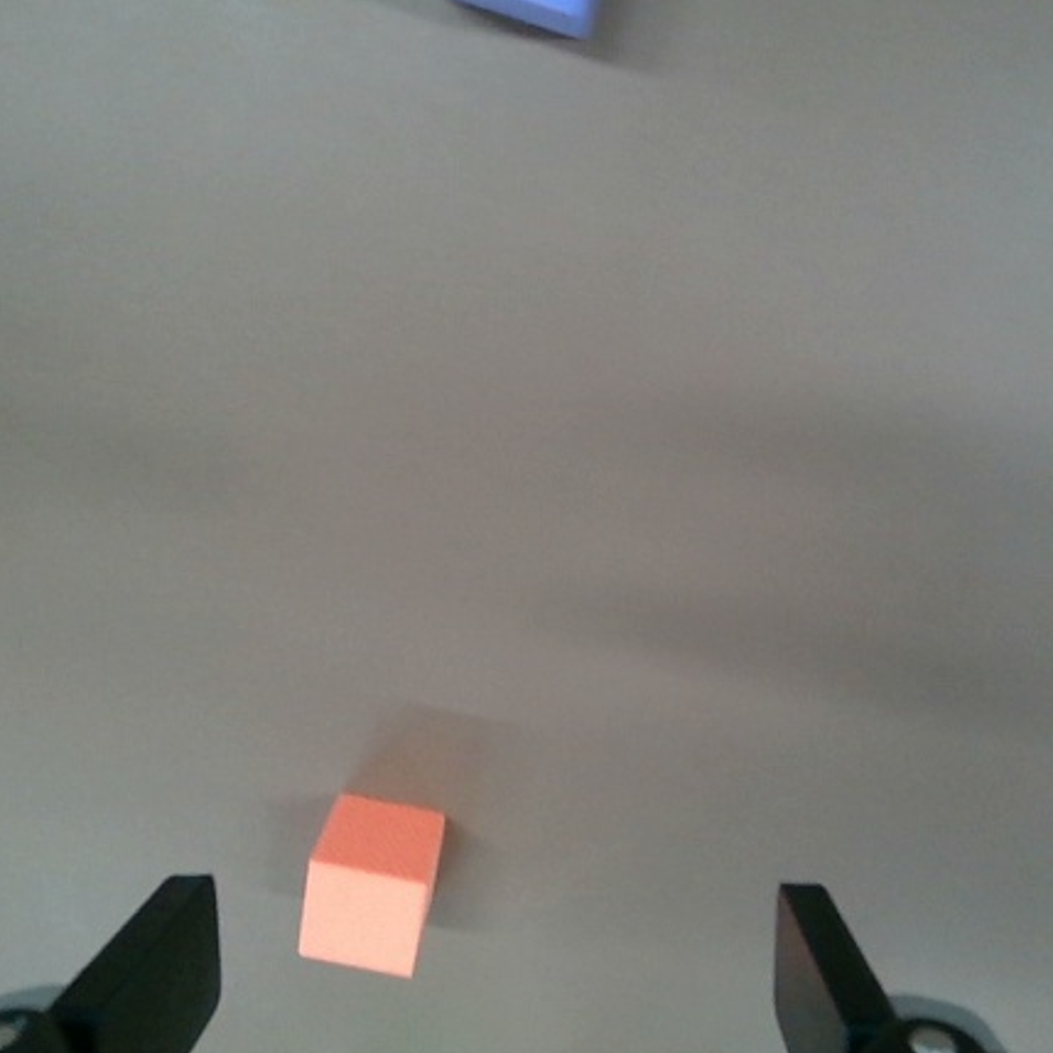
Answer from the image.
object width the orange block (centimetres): 6
